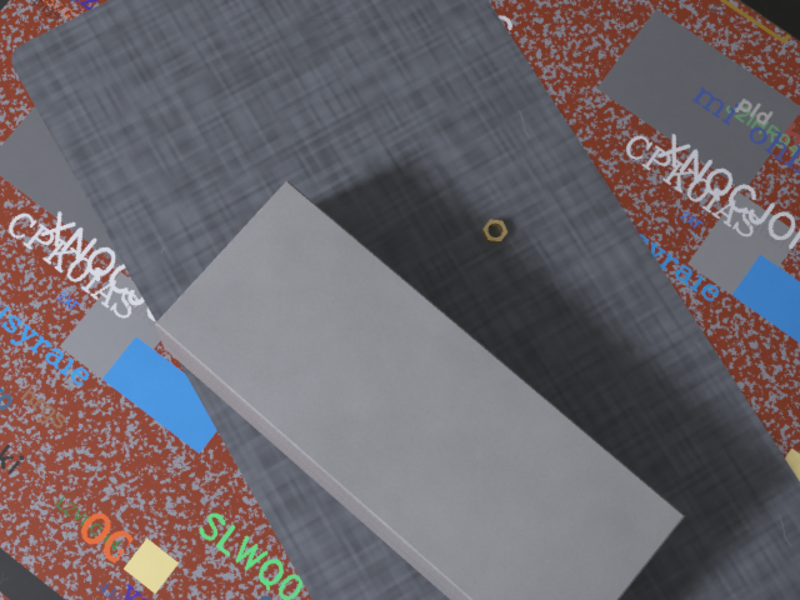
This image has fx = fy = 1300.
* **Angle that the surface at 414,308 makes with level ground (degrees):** 0
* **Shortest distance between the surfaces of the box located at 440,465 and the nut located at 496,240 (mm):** 51
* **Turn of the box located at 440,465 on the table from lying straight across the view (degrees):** 40
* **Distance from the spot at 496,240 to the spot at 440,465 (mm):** 120
